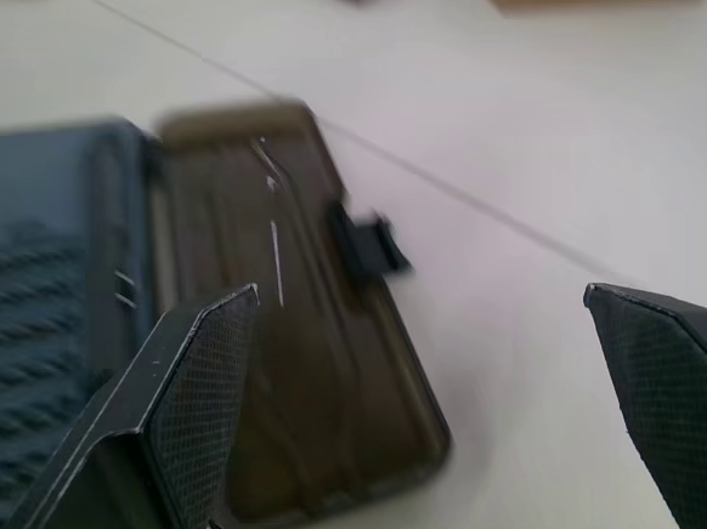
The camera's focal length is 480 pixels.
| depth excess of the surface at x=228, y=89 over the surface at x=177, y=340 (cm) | 22.3 |
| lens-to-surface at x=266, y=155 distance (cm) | 24.6 |
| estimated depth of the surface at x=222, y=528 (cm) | 13.7 |
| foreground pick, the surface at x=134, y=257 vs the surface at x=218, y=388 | surface at x=218, y=388 |
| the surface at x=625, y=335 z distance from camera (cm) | 8.8 |
